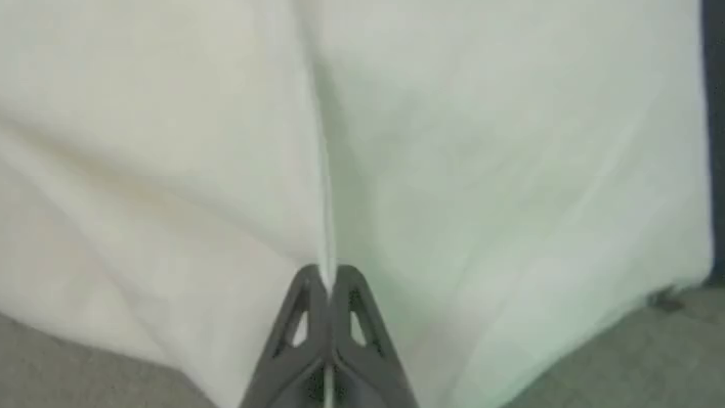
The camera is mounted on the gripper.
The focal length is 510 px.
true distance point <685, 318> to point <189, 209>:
11.5 centimetres
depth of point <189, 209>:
12.5 centimetres
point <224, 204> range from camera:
12.3 centimetres
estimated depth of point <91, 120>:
12.7 centimetres
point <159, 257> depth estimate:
12.2 centimetres
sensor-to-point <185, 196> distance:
12.5 centimetres
